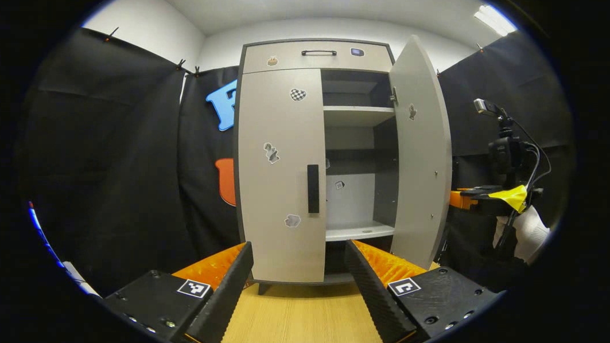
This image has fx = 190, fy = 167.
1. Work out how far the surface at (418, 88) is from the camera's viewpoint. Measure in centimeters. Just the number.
16.9
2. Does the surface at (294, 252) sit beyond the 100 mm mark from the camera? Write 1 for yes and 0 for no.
1
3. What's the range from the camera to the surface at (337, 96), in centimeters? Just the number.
35.7
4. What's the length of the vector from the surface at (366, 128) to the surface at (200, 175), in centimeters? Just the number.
45.9
